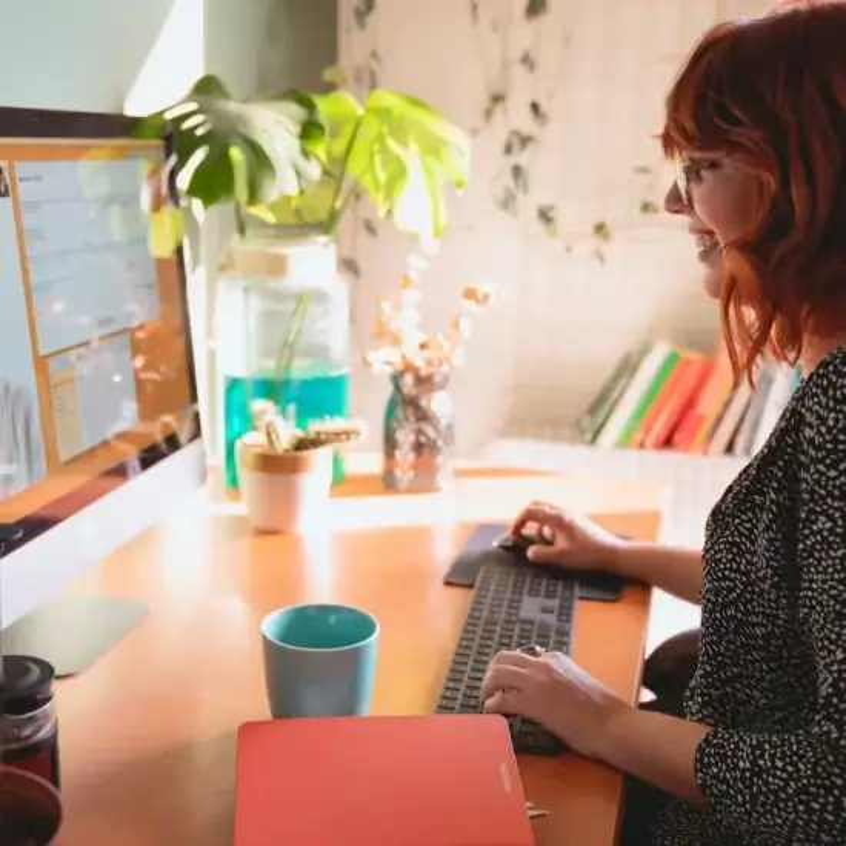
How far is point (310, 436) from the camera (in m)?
1.50
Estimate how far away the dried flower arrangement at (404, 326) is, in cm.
166.0
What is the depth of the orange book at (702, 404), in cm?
240.6
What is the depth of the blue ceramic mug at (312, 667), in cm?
95.4
